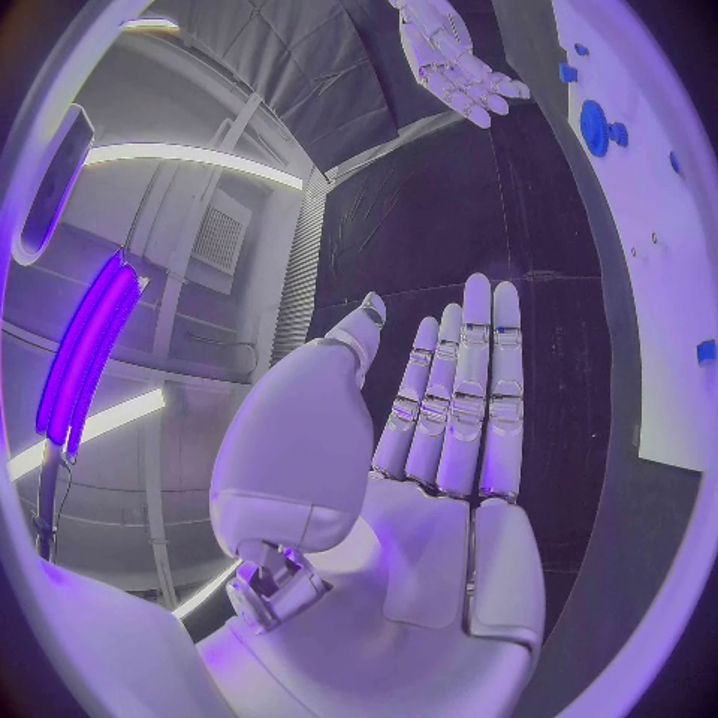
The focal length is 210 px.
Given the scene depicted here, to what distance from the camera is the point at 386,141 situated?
935 mm

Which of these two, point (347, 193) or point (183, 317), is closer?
point (347, 193)

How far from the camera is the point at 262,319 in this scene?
1.749 m

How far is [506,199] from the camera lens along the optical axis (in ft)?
1.790

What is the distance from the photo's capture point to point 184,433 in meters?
1.289

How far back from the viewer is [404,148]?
2.881 feet

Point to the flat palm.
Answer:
(436,525)

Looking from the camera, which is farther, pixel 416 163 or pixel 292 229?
pixel 292 229

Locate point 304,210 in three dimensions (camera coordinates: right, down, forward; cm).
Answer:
(-51.2, -107.9, 155.4)

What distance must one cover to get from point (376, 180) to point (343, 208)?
25.8 cm

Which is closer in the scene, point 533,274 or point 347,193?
point 533,274

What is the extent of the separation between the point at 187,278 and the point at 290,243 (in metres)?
1.107

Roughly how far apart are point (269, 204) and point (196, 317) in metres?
1.313

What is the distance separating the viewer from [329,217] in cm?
122.4

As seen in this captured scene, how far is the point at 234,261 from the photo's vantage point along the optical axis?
180.8 cm

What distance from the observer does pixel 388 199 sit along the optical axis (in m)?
0.912

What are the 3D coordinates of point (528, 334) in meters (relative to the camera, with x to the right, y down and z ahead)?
(0.507, -0.069, 0.491)

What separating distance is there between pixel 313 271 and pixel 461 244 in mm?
999
